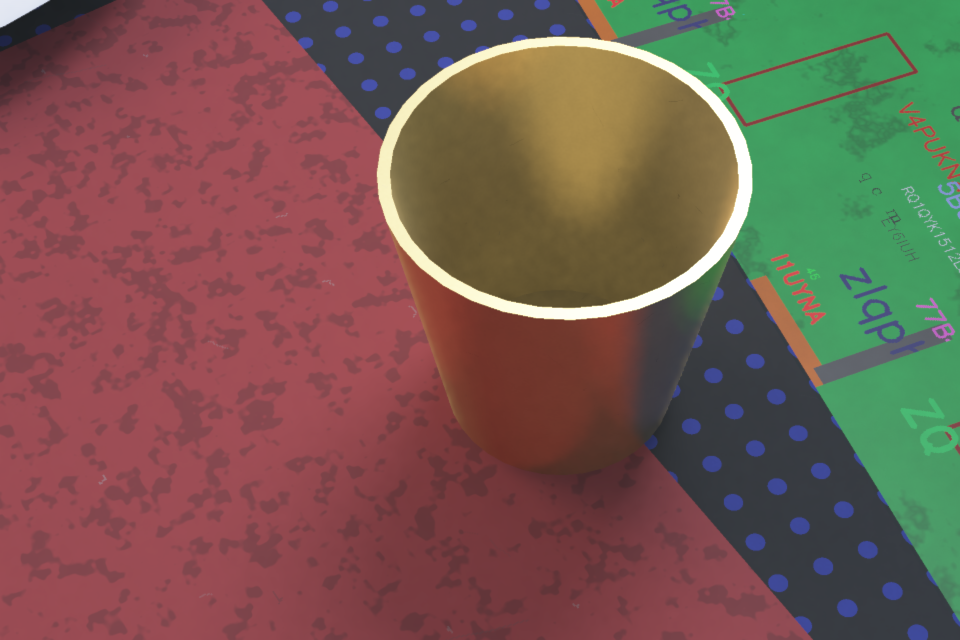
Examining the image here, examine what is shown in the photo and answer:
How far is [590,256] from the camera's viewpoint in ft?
1.602

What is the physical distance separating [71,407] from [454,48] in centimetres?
17.0

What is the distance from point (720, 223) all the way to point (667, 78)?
3.9 cm

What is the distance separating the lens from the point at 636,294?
487mm

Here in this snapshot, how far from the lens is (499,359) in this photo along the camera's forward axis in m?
0.415

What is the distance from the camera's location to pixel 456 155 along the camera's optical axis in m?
0.452

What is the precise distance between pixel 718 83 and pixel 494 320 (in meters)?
1.180

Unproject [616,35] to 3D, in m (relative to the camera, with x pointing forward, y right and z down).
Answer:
(1.580, 0.121, -0.252)

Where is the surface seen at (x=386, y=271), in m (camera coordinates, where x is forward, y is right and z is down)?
(0.509, -0.027, -0.014)

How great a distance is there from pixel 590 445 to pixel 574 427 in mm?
13

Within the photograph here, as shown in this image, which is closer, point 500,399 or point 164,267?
point 500,399

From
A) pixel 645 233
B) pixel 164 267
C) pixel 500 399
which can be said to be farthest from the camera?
pixel 164 267

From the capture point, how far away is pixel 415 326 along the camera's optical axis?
0.498 metres

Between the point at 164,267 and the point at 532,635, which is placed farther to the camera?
the point at 164,267

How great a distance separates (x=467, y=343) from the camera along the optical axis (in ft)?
1.368

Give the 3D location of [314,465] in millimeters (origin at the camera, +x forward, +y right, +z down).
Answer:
(471, -44, 38)

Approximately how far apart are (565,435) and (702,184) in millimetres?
71

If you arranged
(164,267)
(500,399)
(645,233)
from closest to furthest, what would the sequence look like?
1. (500,399)
2. (645,233)
3. (164,267)

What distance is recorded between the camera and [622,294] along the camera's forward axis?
0.492m

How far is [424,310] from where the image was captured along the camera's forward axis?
42.5 centimetres

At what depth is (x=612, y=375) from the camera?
419mm

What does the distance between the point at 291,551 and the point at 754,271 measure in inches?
39.53
